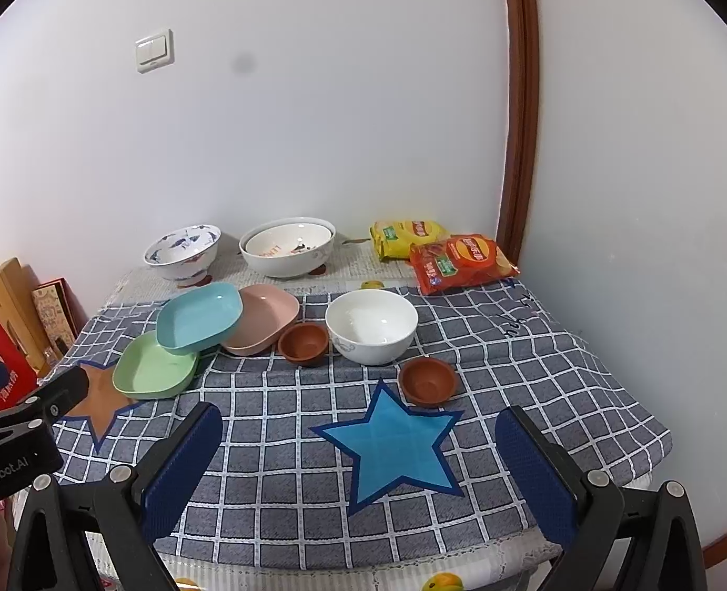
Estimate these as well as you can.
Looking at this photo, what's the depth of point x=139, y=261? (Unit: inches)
27.8in
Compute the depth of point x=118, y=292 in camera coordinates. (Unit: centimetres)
60.6cm
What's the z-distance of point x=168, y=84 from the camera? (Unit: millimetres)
506mm
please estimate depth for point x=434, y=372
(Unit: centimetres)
39.6cm
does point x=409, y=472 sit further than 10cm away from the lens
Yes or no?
yes
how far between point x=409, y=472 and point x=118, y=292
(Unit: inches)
28.5in
